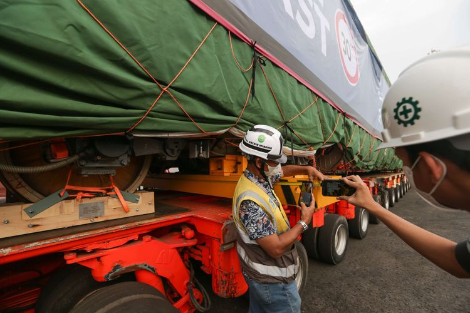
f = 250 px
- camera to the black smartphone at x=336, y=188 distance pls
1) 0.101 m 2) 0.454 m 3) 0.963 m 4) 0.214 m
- 3)
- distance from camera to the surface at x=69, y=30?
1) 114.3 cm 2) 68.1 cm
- 2)
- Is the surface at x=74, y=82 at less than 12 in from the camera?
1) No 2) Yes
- 1)
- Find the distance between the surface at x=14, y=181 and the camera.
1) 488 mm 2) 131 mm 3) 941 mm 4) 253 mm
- 3)
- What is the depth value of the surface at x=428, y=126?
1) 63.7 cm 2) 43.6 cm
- 1)
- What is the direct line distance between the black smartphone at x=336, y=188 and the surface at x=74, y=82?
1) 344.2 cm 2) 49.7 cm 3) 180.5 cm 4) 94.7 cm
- 4)
